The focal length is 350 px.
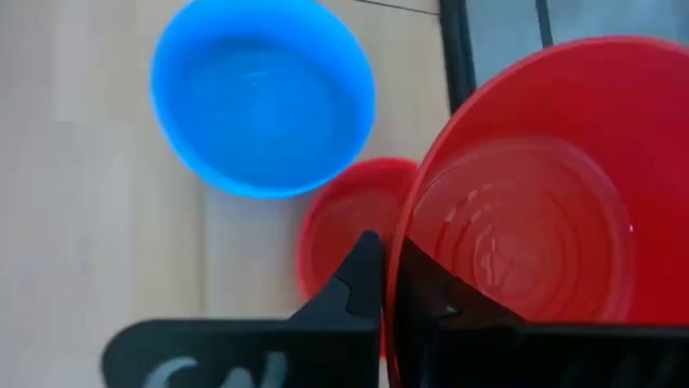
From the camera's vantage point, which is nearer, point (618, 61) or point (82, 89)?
point (618, 61)

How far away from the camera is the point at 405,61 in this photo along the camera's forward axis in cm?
26.7

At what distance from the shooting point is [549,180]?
13.8 centimetres

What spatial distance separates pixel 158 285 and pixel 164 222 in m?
0.04

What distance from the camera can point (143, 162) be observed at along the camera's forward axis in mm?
210

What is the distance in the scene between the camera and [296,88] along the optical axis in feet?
0.78

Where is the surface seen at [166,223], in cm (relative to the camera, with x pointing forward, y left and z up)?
(21.3, 10.1, -1.8)

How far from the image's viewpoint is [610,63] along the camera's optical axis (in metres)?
0.11

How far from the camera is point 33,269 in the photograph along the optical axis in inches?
7.48

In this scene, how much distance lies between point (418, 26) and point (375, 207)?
0.14 m

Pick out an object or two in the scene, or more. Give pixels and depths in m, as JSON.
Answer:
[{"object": "blue bowl", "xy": [262, 96], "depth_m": 0.232}, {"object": "red mini bowl", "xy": [517, 205], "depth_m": 0.135}]

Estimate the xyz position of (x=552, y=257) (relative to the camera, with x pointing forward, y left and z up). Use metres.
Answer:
(0.140, -0.085, -0.025)

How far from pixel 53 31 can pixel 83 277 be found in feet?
0.45

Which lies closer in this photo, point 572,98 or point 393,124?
point 572,98

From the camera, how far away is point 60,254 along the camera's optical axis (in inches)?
7.65

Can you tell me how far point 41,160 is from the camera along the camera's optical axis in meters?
0.19

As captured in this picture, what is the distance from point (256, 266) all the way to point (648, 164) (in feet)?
0.67
